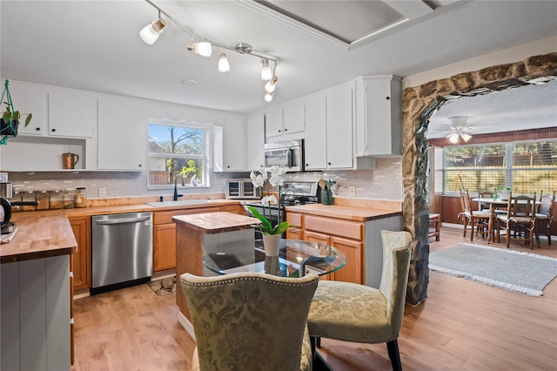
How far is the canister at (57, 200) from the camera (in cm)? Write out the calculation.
Endpoints: (56, 189), (56, 209)
Real size ≈ 22.1 cm
Apparent size = 209 - 189 = 20 px
Focal length ≈ 300 px
Distance = focal length × real size / apparent size = 300 × 22.1 / 20 = 331.5 cm
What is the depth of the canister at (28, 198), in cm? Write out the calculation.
Endpoints: (28, 190), (28, 211)
Real size ≈ 22.1 cm
Apparent size = 211 - 190 = 21 px
Distance = focal length × real size / apparent size = 300 × 22.1 / 21 = 315.7 cm
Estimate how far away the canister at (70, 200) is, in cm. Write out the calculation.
Endpoints: (69, 189), (69, 208)
Real size ≈ 22.4 cm
Apparent size = 208 - 189 = 19 px
Distance = focal length × real size / apparent size = 300 × 22.4 / 19 = 353.7 cm
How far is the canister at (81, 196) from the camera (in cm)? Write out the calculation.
Endpoints: (80, 187), (81, 207)
Real size ≈ 24.2 cm
Apparent size = √((81 - 80)² + (207 - 187)²) = 20 px
Distance = focal length × real size / apparent size = 300 × 24.2 / 20 = 363.0 cm
